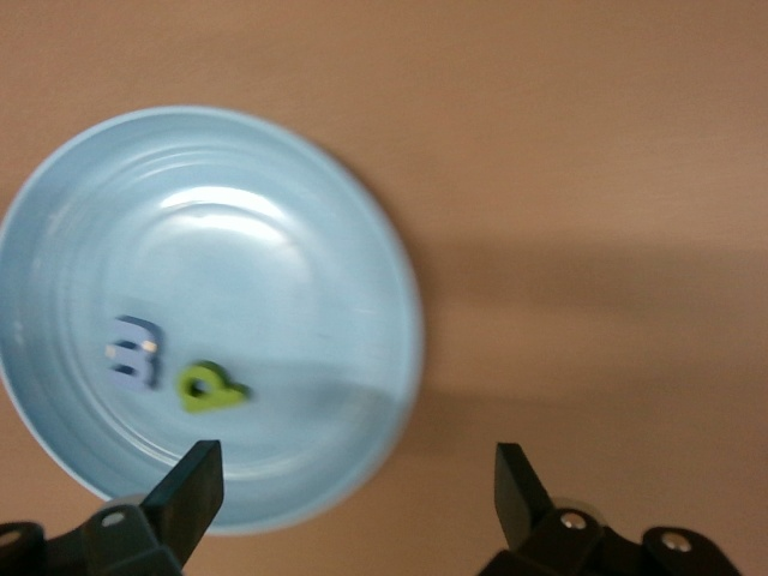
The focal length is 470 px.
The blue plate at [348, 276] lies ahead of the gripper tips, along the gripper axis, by 6.2 cm.
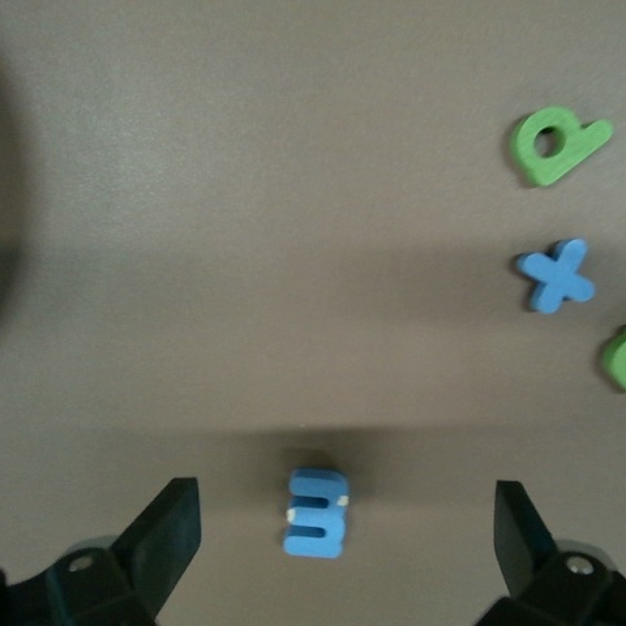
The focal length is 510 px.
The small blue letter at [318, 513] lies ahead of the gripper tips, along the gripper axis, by 4.1 cm.
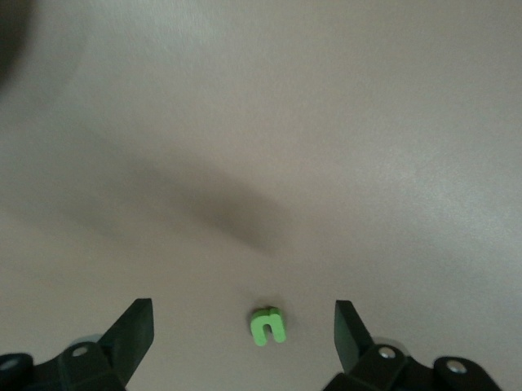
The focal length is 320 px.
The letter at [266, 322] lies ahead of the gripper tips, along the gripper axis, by 5.8 cm.
